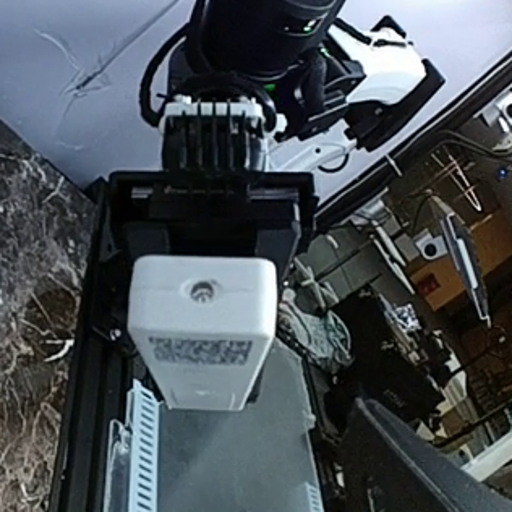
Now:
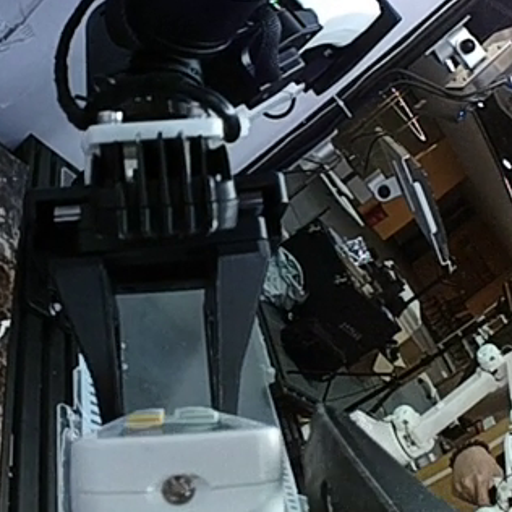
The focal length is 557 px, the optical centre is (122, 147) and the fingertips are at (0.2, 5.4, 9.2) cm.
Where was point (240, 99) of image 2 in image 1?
[291, 127]
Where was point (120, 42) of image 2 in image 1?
[196, 69]
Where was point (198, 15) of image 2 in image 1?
[257, 47]
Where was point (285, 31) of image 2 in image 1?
[331, 72]
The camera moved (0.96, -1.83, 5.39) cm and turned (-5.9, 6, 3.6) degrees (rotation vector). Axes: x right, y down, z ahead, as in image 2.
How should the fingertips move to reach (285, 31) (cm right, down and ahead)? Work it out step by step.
In image 1: (331, 72)
Lens distortion: too large to triangulate
Depth by eye ≈ 29.0 cm
Right of the camera ≈ 8.9 cm
Down from the camera ≈ -6.3 cm
From the fingertips = (right, down, depth) − fingertips = (8.9, -6.3, 29.0) − (0.2, 5.4, 9.2) = (8.7, -11.7, 19.8) cm
Between the fingers? no
